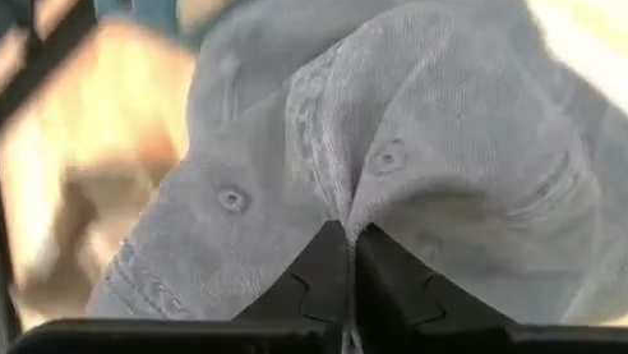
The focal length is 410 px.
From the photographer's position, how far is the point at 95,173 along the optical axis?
1.359 ft

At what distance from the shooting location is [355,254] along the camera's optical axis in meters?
0.089

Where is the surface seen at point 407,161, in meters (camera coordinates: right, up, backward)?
(0.028, 0.005, -0.123)

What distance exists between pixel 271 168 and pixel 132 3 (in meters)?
0.347

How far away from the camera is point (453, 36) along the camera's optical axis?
14.3 centimetres

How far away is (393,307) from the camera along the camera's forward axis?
6.6 centimetres

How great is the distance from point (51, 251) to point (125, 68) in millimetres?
243

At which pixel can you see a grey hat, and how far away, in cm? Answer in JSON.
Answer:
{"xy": [406, 155], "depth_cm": 12.4}

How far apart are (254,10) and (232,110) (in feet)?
0.257

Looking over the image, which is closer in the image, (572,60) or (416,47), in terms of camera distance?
(416,47)

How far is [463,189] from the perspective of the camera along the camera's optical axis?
0.404 feet

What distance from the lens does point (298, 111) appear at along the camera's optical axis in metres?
0.143

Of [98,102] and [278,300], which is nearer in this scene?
[278,300]

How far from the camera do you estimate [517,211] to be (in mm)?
129

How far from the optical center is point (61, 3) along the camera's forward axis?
0.622 metres

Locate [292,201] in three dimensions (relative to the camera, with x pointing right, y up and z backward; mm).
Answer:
(-7, -8, -138)

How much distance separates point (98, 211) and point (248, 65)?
0.826ft
